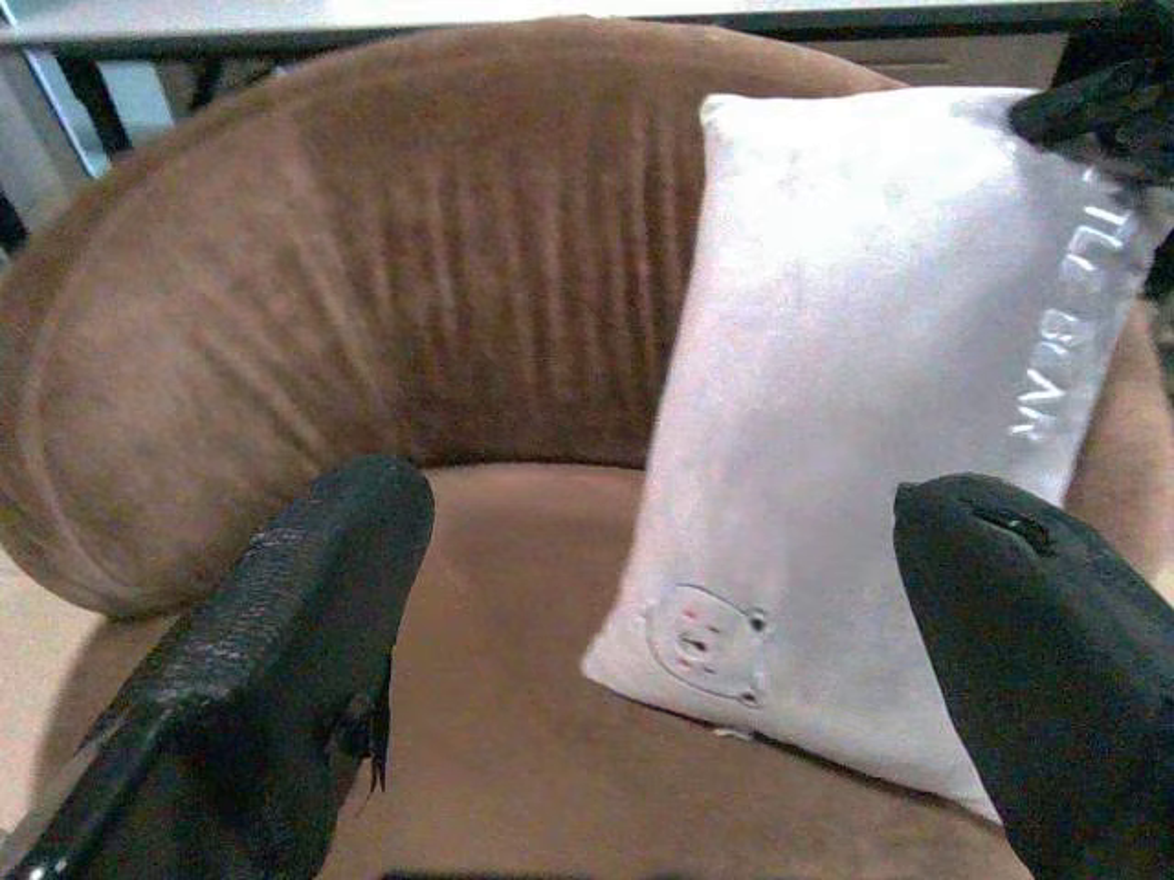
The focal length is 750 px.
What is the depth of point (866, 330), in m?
0.405
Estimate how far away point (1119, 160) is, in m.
0.359
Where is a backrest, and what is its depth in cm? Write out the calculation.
Position in the image: (413, 248)
Endpoints: (368, 47), (492, 459)
Apparent size = sqrt((492 - 368)**2 + (459 - 47)**2) = 430 px
Real size ~ 38.5 cm
Distance = focal length * real size / apparent size = 750 * 38.5 / 430 = 67.2 cm
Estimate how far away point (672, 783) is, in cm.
47.8
